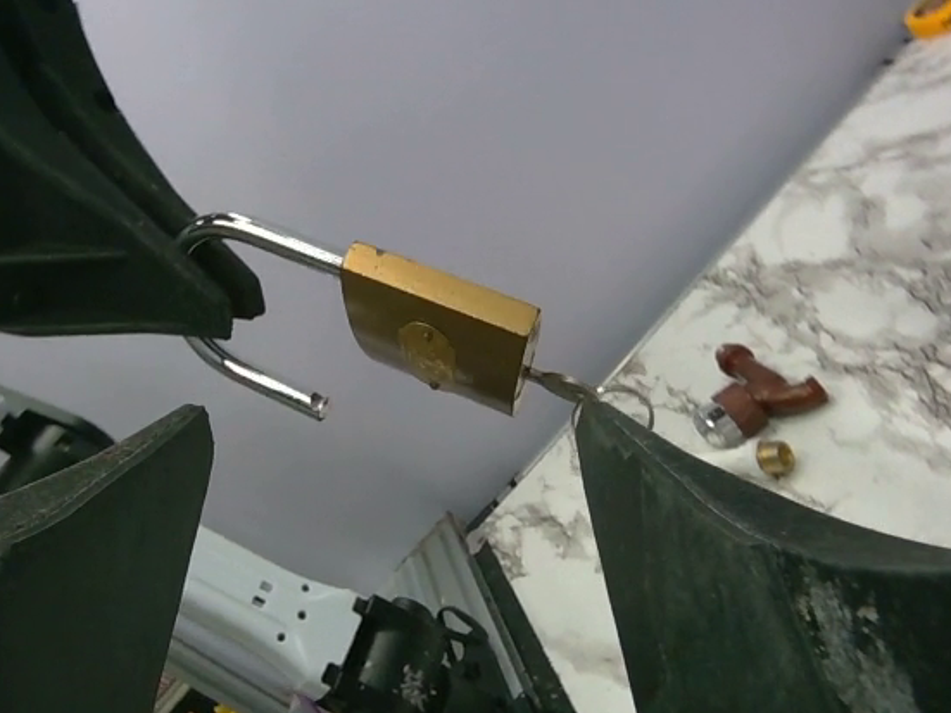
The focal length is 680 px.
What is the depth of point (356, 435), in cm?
74.2
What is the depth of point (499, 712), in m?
0.488
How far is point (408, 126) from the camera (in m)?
0.676
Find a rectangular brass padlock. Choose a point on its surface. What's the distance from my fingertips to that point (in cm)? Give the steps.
Where the fingertips would meet: at (394, 421), depth ≈ 14.9 cm
Rectangular brass padlock: at (423, 320), depth ≈ 16.5 cm
Forward = object depth − fingertip depth = 16.5 − 14.9 = 1.6 cm
Right of the fingertips ≈ 0.6 cm
Down from the fingertips ≈ -2.2 cm
Distance = √(forward² + right² + down²) = √(1.6² + 0.6² + (-2.2)²) = 2.8 cm
